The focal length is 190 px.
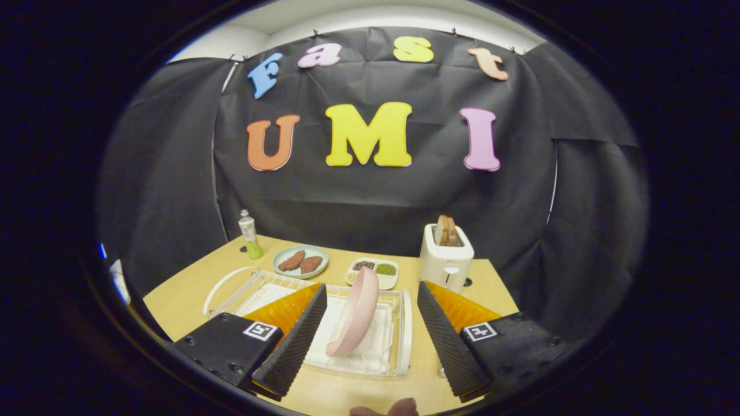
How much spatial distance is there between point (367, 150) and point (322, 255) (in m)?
0.492

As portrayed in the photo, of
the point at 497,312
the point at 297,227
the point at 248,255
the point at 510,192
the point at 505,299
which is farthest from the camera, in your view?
the point at 297,227

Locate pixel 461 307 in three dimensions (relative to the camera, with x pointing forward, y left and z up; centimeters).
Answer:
(9.6, -5.6, -7.1)

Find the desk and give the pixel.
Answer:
[173,303]

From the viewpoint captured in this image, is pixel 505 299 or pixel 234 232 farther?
pixel 234 232

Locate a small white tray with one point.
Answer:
[373,271]

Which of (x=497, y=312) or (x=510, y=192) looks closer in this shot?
(x=497, y=312)

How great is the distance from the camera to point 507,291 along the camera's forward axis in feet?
1.354

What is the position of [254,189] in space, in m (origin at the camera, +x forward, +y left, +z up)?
(0.783, 0.608, 0.130)

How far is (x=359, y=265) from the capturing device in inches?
24.39

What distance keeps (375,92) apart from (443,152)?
1.332ft

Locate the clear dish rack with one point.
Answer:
(399, 341)

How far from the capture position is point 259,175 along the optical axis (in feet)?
2.492

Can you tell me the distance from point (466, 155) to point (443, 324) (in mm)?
739

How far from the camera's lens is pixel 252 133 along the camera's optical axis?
69.2 centimetres

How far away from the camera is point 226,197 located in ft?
2.657

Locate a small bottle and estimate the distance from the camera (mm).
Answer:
(250, 234), 557 mm

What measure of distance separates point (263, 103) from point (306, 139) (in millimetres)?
386

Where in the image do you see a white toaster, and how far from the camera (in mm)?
(445, 257), 417 mm

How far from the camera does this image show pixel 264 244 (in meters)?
0.714

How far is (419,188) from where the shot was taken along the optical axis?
71.4 cm

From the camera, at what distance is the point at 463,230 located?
2.472 feet

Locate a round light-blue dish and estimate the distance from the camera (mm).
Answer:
[300, 261], 603 mm
